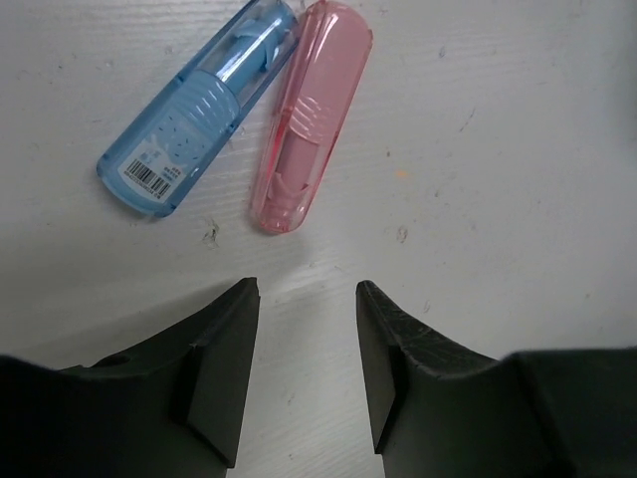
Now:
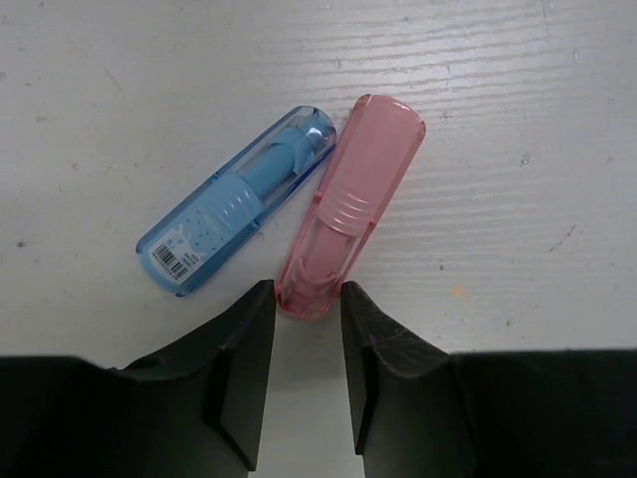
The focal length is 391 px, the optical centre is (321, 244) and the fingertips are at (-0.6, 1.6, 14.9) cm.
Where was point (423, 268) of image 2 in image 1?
[375, 156]
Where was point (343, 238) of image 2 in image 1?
[314, 147]
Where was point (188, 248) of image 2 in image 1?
[167, 161]
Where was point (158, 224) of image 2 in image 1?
[121, 138]
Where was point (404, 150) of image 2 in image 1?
[359, 59]
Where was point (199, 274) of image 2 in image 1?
[181, 188]
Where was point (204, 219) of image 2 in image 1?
[180, 126]
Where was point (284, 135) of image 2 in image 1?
[248, 28]
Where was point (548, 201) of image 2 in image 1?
[458, 89]
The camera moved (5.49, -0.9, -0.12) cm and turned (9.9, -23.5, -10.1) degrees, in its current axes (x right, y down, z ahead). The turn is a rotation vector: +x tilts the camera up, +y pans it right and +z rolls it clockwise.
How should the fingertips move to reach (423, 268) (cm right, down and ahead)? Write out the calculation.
In image 1: (375, 156)
Lens distortion: small
Without the rotation = (375, 156) rotated by (-9.9, 23.5, 10.1) degrees = (567, 245)
Disparity in x = 567 - 423 = 144 px
Pixels from centre = 567 - 321 = 246 px
Depth = (focal length * move right - pixels from centre * move ahead) / disparity = (391 * 5.49 - 246 * (-0.12)) / 144 = (2146.59 - (-29.52)) / 144 = 2176.11 / 144 = 15.1 cm
Right of the camera = (x - centre x) * depth / focal length = (423 - 321) * 15.1 / 391 = 3.9 cm
Down from the camera = (y - centre y) * depth / focal length = (268 - 244) * 15.1 / 391 = 0.9 cm
From the fingertips = (right, down, depth) - fingertips = (3.9, 0.9, 15.1) - (-0.6, 1.6, 14.9) = (4.5, -0.7, 0.2) cm
Between the fingers? maybe
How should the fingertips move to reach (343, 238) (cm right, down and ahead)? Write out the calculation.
In image 1: (314, 147)
Lens distortion: small
Without the rotation = (314, 147) rotated by (-9.9, 23.5, 10.1) degrees = (493, 227)
Disparity in x = 493 - 343 = 150 px
Pixels from centre = 493 - 321 = 172 px
Depth = (focal length * move right - pixels from centre * move ahead) / disparity = (391 * 5.49 - 172 * (-0.12)) / 150 = (2146.59 - (-20.64)) / 150 = 2167.23 / 150 = 14.4 cm
Right of the camera = (x - centre x) * depth / focal length = (343 - 321) * 14.4 / 391 = 0.8 cm
Down from the camera = (y - centre y) * depth / focal length = (238 - 244) * 14.4 / 391 = -0.2 cm
From the fingertips = (right, down, depth) - fingertips = (0.8, -0.2, 14.4) - (-0.6, 1.6, 14.9) = (1.4, -1.8, -0.5) cm
Between the fingers? maybe
